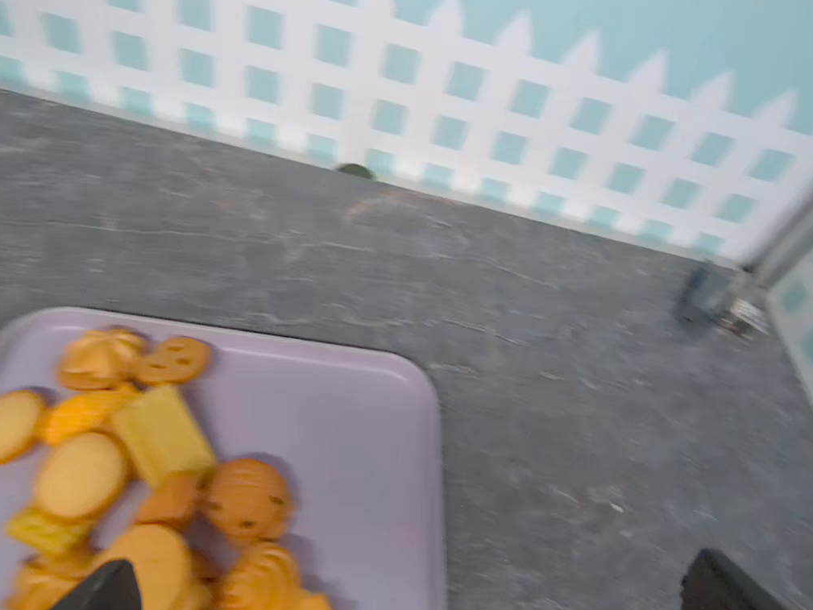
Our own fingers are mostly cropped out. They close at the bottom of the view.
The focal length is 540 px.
Give the lateral move that would center the gripper on the lilac tray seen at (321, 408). -> 55 mm left
